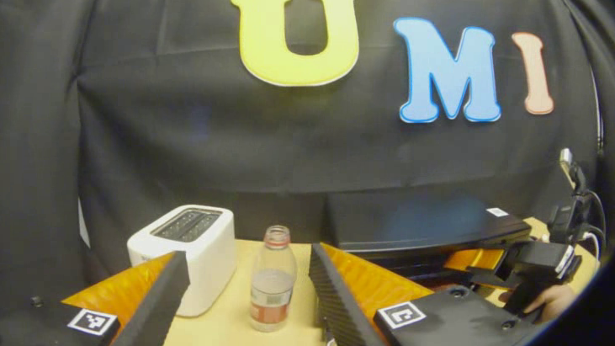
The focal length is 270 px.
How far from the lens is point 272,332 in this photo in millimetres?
390

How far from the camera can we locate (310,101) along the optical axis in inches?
24.90

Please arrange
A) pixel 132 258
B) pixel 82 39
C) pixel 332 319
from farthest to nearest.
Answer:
1. pixel 82 39
2. pixel 132 258
3. pixel 332 319

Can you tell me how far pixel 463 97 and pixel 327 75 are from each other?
15.97 inches

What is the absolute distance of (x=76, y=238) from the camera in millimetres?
544

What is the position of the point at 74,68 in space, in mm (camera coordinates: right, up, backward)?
(-659, 326, -500)

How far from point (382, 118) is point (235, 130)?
375 mm

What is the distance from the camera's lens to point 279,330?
39.8 centimetres

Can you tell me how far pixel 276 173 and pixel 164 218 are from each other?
0.998 feet

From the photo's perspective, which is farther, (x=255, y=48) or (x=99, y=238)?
(x=99, y=238)

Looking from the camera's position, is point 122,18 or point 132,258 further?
point 122,18

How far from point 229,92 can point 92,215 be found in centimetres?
64.5

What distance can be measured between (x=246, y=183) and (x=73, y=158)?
19.89 inches

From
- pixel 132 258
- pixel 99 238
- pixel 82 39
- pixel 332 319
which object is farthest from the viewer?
pixel 99 238

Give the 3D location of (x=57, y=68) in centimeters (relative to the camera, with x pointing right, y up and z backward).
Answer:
(-65.1, 29.7, -42.9)

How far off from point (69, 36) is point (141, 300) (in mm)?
841

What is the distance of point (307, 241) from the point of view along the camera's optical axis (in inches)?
29.31

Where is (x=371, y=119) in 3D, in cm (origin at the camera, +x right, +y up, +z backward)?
(16.6, 14.4, -65.8)

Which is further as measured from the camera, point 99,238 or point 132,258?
point 99,238

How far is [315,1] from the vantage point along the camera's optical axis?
0.592 m

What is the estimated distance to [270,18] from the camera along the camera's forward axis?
58.7cm

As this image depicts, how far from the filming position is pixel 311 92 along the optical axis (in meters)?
0.627

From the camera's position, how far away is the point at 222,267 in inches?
18.96
